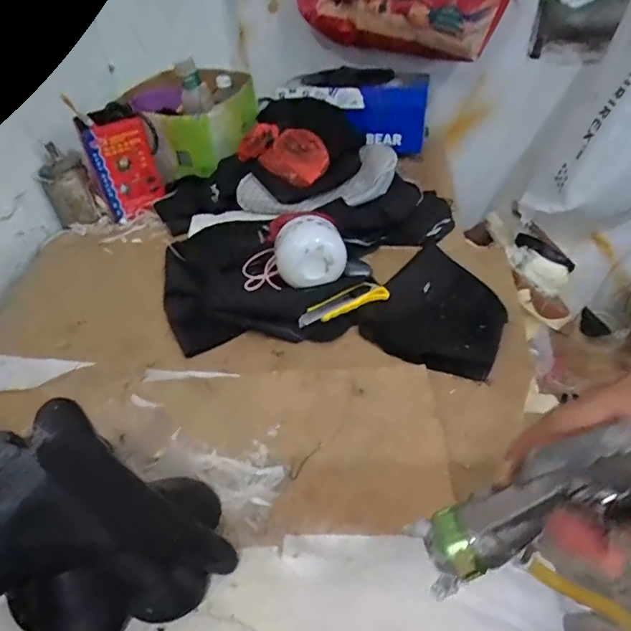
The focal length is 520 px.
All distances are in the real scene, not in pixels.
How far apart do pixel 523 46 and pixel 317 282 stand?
75.1 cm

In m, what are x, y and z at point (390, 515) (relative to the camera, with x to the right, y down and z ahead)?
(0.086, 0.229, 0.594)

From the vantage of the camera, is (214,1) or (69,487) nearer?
(69,487)

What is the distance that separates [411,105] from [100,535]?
3.190 feet

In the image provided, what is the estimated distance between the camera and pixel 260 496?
61.5cm

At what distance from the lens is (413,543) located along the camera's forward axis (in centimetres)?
56.0

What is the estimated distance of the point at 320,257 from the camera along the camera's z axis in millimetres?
769

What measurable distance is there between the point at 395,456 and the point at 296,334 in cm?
24.5

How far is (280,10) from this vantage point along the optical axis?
1164mm

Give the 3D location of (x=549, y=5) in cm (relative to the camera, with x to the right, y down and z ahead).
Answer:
(49.9, -66.1, 110.3)

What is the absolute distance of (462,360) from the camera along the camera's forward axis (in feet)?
2.360

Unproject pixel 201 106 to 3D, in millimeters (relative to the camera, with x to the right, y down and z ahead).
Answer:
(-221, -403, 998)

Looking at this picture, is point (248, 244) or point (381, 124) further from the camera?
point (381, 124)

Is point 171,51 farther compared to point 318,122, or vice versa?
point 171,51

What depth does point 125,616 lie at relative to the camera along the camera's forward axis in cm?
51.4

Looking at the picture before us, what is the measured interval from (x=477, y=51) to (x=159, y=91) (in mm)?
663

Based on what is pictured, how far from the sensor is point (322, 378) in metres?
0.716

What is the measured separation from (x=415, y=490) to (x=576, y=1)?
0.987 meters

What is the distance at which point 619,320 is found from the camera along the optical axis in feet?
5.221

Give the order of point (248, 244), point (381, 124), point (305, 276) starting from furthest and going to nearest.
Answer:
point (381, 124) > point (248, 244) > point (305, 276)

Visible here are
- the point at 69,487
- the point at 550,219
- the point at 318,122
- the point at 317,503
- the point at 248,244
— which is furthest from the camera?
the point at 550,219

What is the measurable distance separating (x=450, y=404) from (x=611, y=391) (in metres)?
0.452

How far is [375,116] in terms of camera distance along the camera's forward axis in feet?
3.735
